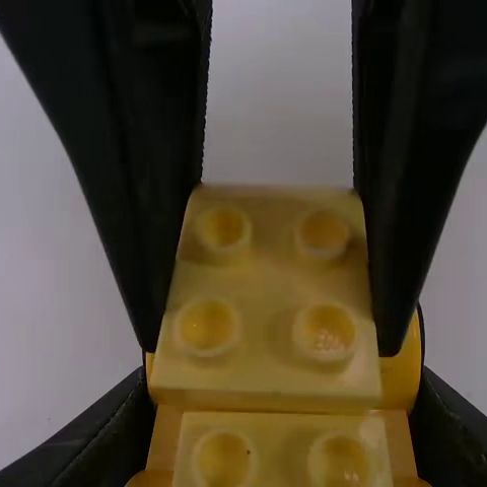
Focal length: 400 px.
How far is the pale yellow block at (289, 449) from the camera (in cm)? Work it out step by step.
Real size: about 3.2 cm
Opposite edges: (178, 449), (388, 449)
Size in pixels = 388 - 178 = 210 px
Depth = focal length * real size / size in pixels = 400 * 3.2 / 210 = 6.1 cm
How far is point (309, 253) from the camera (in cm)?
7.1
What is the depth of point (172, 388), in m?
0.062
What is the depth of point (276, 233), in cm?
7.4
